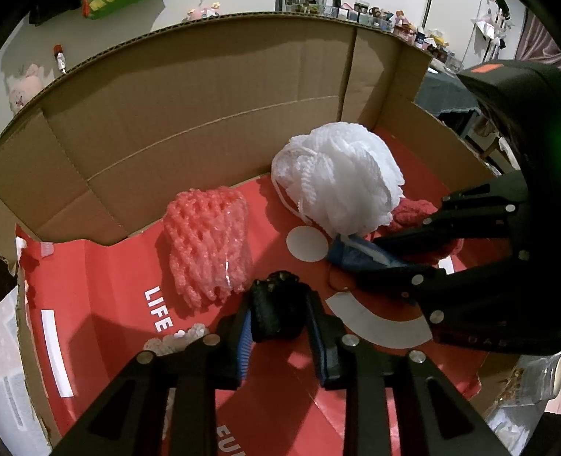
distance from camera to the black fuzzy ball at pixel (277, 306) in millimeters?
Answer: 107
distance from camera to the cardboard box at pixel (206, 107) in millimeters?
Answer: 122
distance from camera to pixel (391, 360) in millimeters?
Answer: 66
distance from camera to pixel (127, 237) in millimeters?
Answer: 159
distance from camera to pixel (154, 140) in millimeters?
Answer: 119
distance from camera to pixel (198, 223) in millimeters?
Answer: 110
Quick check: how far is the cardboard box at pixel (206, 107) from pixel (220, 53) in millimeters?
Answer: 37
